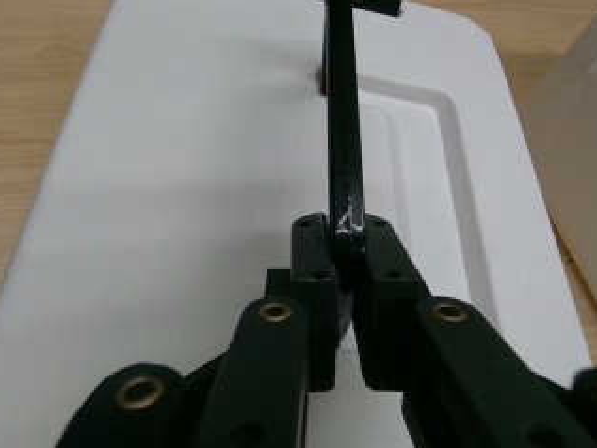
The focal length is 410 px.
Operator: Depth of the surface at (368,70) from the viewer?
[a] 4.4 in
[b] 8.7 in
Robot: b
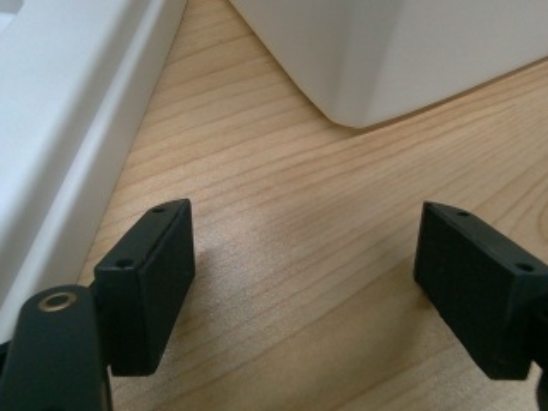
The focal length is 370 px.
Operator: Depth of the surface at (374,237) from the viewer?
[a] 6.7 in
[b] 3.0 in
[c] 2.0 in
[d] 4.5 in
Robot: d
